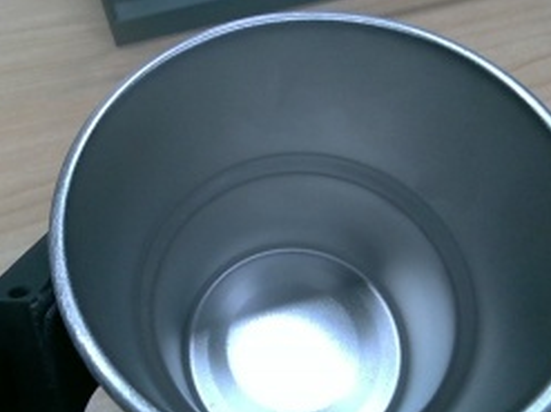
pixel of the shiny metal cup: [329, 259]
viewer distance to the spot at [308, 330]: 128 millimeters
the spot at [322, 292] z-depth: 134 millimeters
